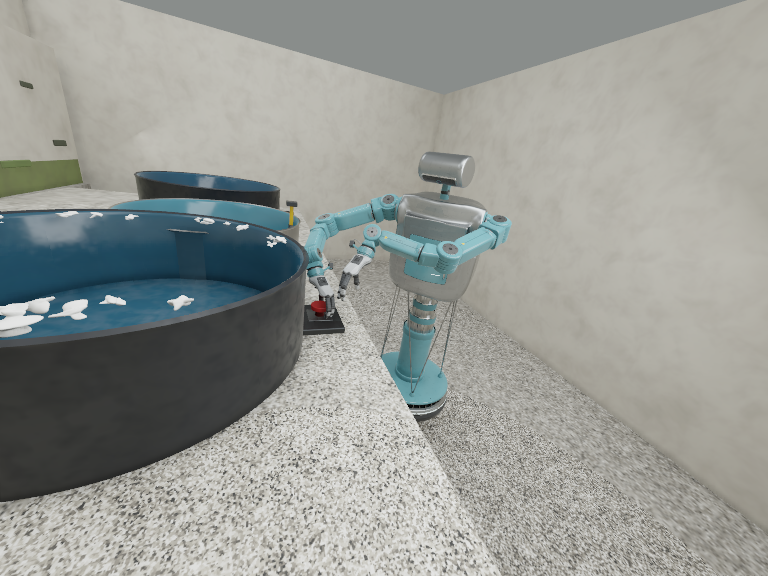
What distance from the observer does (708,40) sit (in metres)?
1.568

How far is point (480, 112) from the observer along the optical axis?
323.7 cm

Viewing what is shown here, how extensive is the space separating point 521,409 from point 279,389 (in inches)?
68.29

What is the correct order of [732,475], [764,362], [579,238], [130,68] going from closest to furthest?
[764,362]
[732,475]
[579,238]
[130,68]

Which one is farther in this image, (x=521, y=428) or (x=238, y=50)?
(x=238, y=50)

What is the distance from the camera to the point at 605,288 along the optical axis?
2.046m

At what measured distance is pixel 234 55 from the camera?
9.931 ft

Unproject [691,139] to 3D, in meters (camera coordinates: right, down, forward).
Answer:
(1.721, -0.831, 1.632)

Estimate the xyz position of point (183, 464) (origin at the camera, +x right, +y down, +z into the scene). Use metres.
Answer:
(-0.385, 0.339, 0.559)

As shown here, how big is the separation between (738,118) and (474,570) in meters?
2.325

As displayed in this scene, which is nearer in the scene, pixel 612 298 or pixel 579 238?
pixel 612 298

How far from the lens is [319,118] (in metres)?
3.515

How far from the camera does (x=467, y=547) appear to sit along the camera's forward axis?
503 millimetres

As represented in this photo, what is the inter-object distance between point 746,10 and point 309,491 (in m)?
2.764

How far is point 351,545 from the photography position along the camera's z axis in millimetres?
481

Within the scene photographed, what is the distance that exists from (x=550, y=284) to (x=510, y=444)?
139.0 centimetres

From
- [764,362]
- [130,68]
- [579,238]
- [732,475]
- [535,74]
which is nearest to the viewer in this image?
[764,362]

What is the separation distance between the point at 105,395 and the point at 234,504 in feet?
0.917

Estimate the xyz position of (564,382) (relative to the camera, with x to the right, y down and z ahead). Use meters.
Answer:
(1.411, 0.739, 2.279)

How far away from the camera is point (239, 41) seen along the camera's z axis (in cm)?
299.7

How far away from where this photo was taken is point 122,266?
112.1cm

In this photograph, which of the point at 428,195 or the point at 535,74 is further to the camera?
the point at 535,74

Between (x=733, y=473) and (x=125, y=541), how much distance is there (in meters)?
2.477
